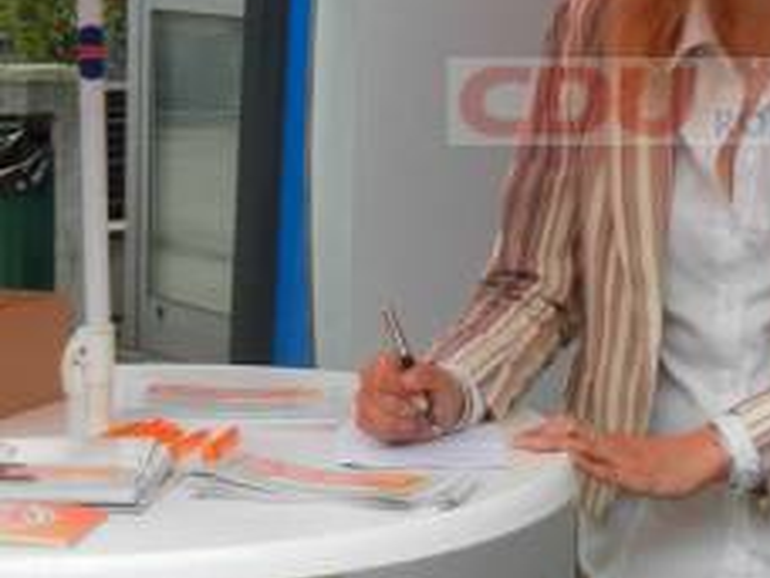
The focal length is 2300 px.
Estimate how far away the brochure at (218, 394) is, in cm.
316.2
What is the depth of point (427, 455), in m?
2.754
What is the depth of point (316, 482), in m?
2.613
